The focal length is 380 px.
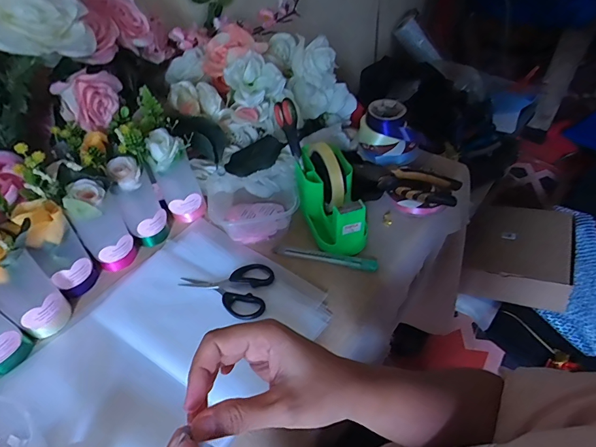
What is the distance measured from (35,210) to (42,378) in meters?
0.176

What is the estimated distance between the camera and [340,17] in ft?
4.244

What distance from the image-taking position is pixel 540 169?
1.394 m

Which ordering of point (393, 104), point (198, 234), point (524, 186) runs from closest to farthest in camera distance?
point (198, 234) < point (393, 104) < point (524, 186)

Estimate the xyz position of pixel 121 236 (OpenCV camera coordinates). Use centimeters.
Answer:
(-23.0, 1.7, 49.7)

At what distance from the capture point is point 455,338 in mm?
990

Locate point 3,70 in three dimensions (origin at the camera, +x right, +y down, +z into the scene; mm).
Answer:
(-318, -166, 414)

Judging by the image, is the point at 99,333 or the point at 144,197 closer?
the point at 99,333

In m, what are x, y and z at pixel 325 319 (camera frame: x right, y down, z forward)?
(0.032, 0.111, 0.439)

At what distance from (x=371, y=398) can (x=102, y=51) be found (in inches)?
19.44

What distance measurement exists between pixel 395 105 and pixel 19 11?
0.490m

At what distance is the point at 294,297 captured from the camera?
460 mm

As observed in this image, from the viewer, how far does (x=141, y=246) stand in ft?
1.739

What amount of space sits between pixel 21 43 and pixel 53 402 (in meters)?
0.354

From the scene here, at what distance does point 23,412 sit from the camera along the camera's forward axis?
0.374m

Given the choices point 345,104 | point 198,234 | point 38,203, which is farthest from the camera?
point 345,104

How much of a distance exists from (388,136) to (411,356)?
57.2 centimetres

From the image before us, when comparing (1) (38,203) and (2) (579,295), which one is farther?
(2) (579,295)

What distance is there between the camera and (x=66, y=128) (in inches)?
18.15

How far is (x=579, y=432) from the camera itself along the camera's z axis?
0.775 feet

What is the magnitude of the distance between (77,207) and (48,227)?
1.40 inches

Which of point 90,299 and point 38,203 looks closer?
point 38,203

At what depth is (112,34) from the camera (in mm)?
479
